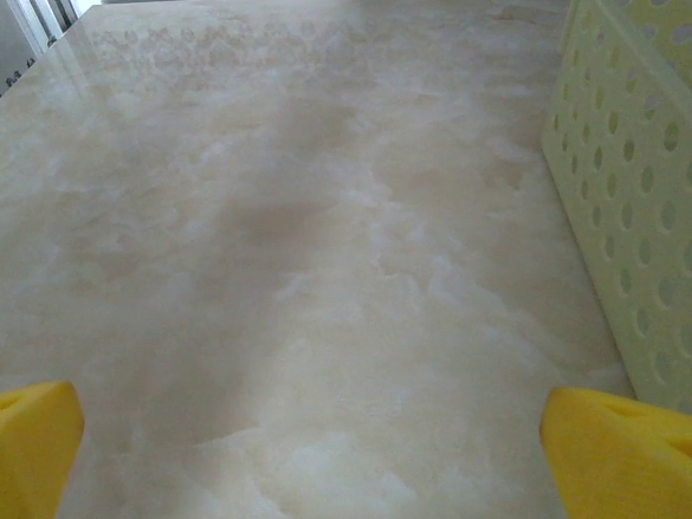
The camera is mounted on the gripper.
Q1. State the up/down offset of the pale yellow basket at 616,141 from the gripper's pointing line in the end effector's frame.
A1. up by 1.4in

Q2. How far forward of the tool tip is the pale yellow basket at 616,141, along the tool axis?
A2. 3.2in

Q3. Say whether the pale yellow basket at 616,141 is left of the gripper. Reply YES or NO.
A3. NO

